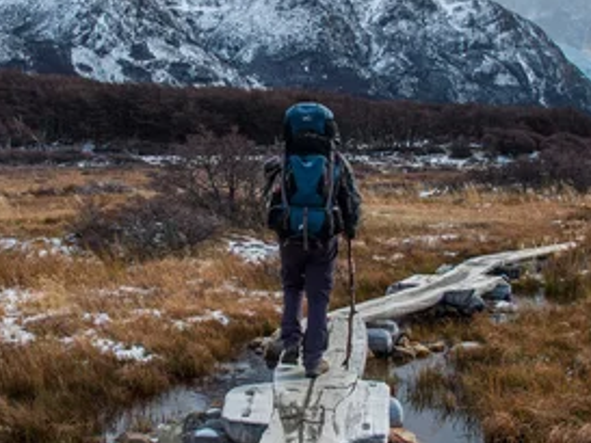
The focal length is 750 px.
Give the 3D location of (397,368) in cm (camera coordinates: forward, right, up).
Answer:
(912, 125, -180)

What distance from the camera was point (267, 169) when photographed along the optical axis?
7.34m

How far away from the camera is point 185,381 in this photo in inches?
331

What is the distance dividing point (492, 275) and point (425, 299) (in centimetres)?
310

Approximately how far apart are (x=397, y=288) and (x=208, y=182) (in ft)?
31.6

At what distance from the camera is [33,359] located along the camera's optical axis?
25.5ft

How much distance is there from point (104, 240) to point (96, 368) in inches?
306

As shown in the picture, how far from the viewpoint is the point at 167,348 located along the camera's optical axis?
8.84 metres

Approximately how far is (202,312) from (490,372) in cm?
408

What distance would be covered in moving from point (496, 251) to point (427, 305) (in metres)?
5.99

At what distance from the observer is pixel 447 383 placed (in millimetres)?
8349

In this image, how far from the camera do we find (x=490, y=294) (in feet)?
41.6

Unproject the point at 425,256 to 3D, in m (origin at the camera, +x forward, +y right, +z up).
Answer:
(16.04, 2.80, -0.75)

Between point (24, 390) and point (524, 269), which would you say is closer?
point (24, 390)

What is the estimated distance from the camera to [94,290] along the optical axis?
11.1 meters

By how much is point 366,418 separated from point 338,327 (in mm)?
3096

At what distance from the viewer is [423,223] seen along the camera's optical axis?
853 inches

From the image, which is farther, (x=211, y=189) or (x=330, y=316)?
(x=211, y=189)

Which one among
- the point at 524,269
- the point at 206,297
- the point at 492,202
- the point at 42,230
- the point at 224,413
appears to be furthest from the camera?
the point at 492,202

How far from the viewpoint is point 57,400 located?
717 centimetres

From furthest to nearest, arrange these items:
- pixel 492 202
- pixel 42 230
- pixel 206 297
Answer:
pixel 492 202, pixel 42 230, pixel 206 297

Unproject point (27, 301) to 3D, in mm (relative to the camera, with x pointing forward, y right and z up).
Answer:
(10331, -3691, -1104)

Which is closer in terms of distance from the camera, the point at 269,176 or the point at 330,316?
the point at 269,176
